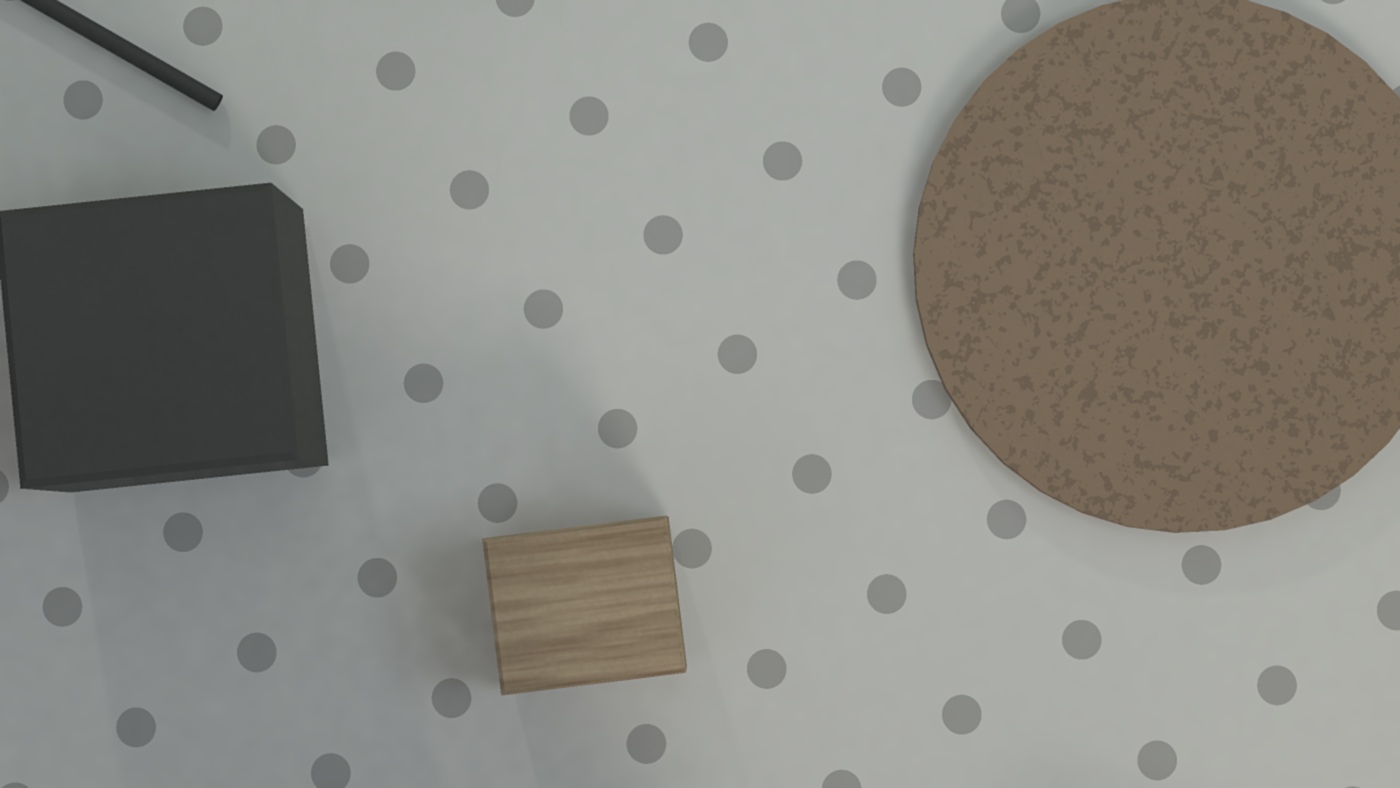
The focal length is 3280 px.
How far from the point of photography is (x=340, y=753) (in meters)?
0.526

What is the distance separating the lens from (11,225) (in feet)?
1.602

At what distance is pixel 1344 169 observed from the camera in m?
0.526

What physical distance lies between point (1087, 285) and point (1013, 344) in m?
0.015

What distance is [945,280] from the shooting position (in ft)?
1.724

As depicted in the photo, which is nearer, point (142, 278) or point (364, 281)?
point (142, 278)

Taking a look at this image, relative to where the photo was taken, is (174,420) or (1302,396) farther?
(1302,396)

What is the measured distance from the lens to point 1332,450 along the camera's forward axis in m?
0.524

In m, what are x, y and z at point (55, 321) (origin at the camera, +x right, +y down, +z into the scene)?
(-0.096, -0.011, 0.488)

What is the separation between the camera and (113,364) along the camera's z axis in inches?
19.19

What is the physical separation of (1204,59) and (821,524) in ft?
0.317

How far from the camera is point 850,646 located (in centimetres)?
52.7

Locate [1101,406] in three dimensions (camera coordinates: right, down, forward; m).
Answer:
(0.064, 0.002, 0.524)

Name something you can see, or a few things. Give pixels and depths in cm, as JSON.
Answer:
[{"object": "coaster", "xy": [1171, 263], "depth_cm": 52.5}]

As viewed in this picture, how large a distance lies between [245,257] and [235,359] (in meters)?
0.015

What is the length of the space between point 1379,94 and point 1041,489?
84mm

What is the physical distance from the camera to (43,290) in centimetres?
48.8
